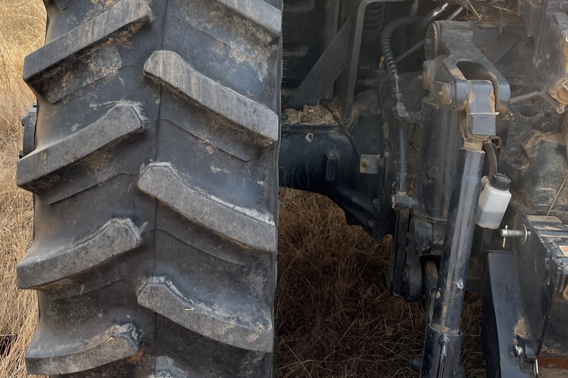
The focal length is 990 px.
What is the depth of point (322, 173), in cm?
286.4
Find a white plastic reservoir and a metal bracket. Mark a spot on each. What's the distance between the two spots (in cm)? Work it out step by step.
White plastic reservoir: at (494, 200), depth ≈ 227.7 cm
Metal bracket: at (323, 71), depth ≈ 294.4 cm
Difference in the image plane ≈ 42.4 cm
Depth difference = 294.4 - 227.7 = 66.7 cm
Distance = sqrt(difference in the image plane^2 + depth difference^2) = sqrt(42.4^2 + 66.7^2) = 79.0 cm
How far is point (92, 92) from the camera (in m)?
2.10
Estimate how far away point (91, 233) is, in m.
2.05
